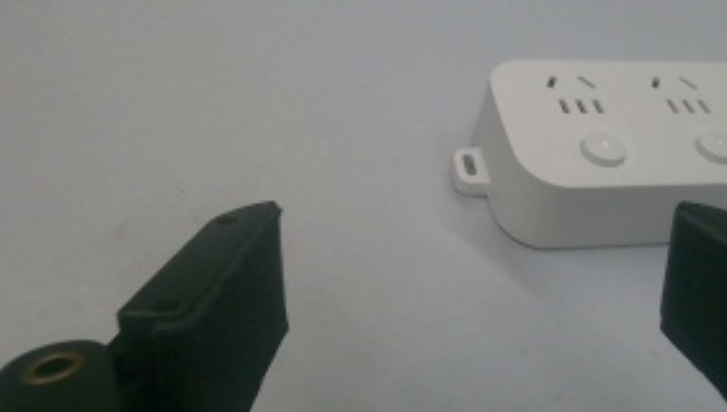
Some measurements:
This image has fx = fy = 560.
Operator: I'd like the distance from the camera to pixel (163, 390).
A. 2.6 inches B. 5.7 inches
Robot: A
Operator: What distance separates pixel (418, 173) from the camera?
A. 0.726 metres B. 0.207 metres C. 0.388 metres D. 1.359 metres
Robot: B
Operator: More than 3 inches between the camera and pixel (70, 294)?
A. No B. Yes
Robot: B
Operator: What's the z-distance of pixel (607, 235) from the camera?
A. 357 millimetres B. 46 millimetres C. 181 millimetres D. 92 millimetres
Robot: C
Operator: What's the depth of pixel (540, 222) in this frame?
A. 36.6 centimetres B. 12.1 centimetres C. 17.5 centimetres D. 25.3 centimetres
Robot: C
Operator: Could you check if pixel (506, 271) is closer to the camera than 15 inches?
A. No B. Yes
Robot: B
